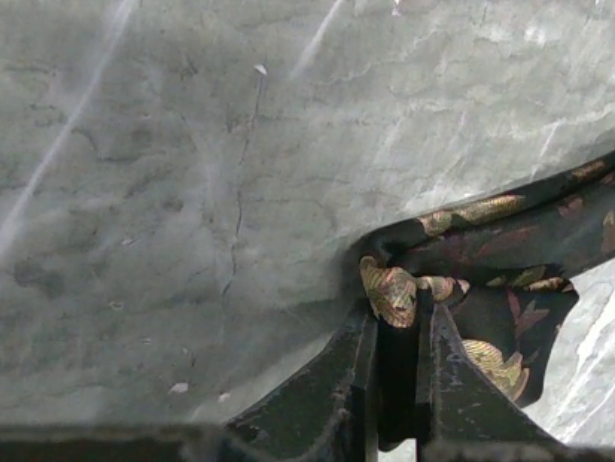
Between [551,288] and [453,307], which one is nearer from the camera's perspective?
[453,307]

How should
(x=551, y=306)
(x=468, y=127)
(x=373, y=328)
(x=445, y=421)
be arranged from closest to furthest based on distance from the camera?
(x=445, y=421)
(x=373, y=328)
(x=468, y=127)
(x=551, y=306)

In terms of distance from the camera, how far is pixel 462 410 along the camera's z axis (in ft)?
0.268

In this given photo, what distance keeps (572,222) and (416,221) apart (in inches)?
1.92

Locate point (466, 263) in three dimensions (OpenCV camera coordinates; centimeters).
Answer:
(4.0, 0.8, 15.7)

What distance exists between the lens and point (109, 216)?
4.61 inches

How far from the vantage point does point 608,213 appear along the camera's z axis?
0.559 feet

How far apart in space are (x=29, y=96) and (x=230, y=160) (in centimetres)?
3.3

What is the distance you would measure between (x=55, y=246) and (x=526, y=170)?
10.8cm

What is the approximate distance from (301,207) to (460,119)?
0.042 meters

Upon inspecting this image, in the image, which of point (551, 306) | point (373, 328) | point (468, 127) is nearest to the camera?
point (373, 328)

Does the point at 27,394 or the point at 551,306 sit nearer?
the point at 27,394

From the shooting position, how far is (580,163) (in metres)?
0.169

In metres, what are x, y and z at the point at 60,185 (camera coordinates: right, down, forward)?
(-0.038, -0.007, 0.111)

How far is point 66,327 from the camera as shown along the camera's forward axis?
12.3 centimetres

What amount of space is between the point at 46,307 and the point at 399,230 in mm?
72

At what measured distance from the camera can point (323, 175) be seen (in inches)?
5.22

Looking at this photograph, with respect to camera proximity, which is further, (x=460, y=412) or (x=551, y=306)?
(x=551, y=306)

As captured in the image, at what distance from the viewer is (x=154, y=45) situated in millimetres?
107

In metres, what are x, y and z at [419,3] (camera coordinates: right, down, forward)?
(0.022, -0.044, 0.124)

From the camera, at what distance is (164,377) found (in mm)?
138

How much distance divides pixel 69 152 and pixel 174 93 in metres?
0.019

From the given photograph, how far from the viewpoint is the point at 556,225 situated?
0.164m
